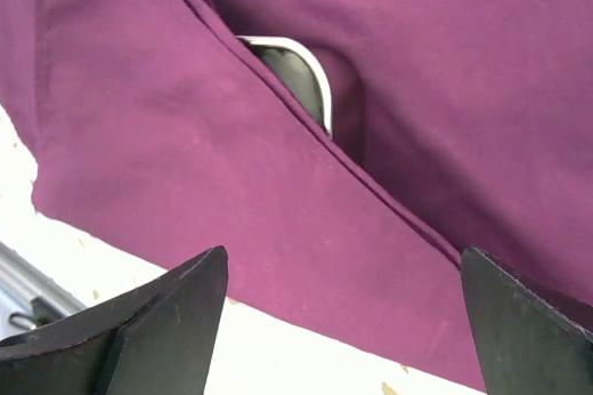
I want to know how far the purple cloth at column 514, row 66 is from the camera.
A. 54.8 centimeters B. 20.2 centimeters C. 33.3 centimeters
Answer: B. 20.2 centimeters
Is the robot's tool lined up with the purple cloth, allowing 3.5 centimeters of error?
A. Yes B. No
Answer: B. No
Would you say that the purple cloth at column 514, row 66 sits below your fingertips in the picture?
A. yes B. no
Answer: B. no
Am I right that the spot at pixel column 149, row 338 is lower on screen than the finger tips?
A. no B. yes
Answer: B. yes
